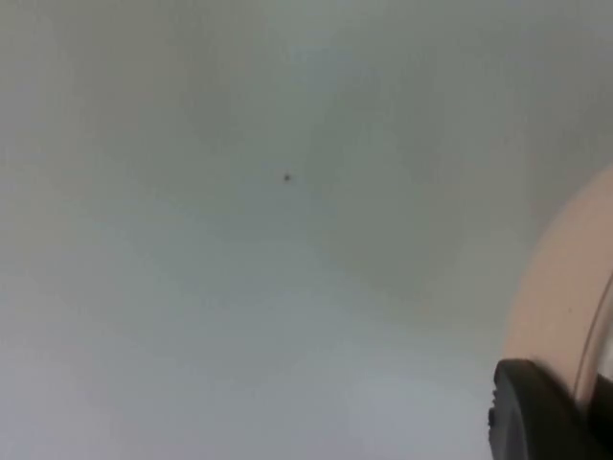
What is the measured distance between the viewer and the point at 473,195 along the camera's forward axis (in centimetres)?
24.2

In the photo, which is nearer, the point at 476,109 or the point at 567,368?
the point at 567,368

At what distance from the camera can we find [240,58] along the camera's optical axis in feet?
0.744

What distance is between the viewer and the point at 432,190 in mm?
240

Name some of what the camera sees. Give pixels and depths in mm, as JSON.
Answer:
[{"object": "white table", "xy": [240, 288], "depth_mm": 237}]

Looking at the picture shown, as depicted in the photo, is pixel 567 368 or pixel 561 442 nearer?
pixel 561 442

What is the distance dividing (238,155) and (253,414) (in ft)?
0.348

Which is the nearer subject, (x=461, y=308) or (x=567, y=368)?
(x=567, y=368)

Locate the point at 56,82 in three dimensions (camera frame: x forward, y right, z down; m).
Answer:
(0.221, -0.095, -0.059)

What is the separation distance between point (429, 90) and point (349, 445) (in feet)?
0.492

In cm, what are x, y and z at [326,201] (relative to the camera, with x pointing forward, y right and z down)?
(23.6, 0.6, -1.6)

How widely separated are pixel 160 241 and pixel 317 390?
0.291ft

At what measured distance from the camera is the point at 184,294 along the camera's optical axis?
235 millimetres

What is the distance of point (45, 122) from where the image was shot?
22.3 centimetres

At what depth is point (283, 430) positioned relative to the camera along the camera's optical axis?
0.805 feet

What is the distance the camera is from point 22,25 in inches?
8.58

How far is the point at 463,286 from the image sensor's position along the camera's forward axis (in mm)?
246

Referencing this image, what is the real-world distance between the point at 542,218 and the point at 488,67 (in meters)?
0.066
